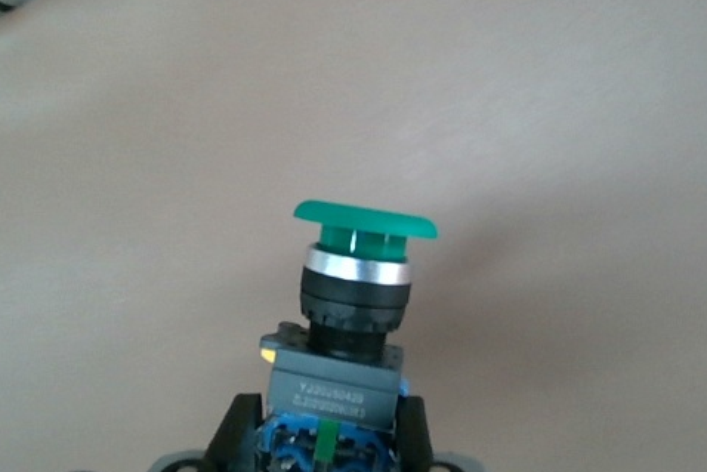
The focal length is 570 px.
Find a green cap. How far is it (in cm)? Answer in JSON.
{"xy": [363, 216], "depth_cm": 14.4}
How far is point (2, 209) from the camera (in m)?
0.431
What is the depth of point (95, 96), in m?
0.411
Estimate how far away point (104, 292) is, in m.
0.421
